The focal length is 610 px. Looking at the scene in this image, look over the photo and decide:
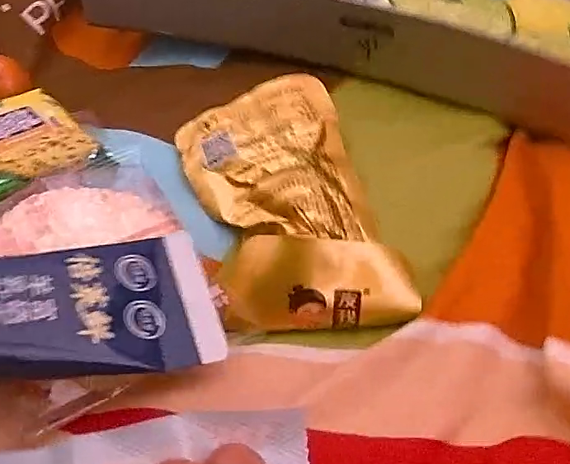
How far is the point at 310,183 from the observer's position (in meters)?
0.210

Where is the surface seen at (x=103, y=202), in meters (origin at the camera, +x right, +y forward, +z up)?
(-0.058, 0.193, 0.010)

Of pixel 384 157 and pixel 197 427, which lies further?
pixel 384 157

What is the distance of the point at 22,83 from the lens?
289 mm

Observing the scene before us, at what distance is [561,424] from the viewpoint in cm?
15.6

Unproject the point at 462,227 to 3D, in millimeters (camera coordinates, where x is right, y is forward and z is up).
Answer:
(62, 209, 3)

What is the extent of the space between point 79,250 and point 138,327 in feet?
0.093

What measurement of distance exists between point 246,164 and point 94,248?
0.238ft

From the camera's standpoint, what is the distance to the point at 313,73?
276 mm

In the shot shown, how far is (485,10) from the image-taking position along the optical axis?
1.283 feet

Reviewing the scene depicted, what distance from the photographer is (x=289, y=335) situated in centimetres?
18.9

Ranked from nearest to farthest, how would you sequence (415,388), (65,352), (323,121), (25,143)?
1. (65,352)
2. (415,388)
3. (25,143)
4. (323,121)

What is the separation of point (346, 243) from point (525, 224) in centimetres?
6.9

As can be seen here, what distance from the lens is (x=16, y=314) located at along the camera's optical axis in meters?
0.143

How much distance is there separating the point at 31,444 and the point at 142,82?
0.207m

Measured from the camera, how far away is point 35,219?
18.0 centimetres

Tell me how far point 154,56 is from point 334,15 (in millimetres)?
120

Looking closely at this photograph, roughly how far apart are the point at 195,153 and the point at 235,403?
10.3 centimetres

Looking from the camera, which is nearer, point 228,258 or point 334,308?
point 334,308

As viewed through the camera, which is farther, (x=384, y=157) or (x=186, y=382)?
(x=384, y=157)

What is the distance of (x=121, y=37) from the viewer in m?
0.340

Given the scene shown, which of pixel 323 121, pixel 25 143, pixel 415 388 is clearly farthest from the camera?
pixel 323 121

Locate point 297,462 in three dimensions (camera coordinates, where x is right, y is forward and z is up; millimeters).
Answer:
(4, 143, -56)
